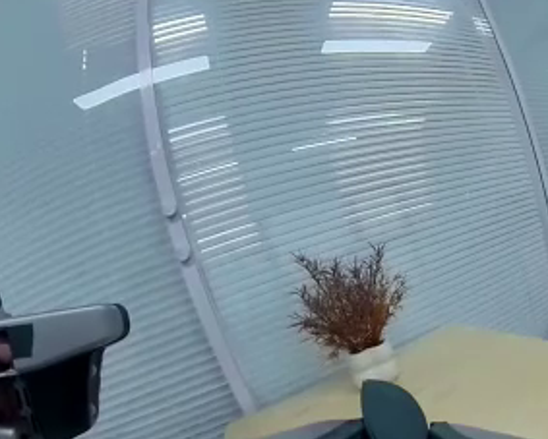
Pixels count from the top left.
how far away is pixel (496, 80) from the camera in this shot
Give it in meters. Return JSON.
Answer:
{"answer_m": 0.776}
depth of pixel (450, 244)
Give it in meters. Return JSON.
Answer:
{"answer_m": 0.683}
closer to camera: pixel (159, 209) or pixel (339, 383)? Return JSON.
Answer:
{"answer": "pixel (339, 383)"}
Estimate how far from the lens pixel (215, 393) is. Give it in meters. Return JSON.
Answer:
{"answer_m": 0.628}
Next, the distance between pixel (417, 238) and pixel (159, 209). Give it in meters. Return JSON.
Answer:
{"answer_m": 0.616}
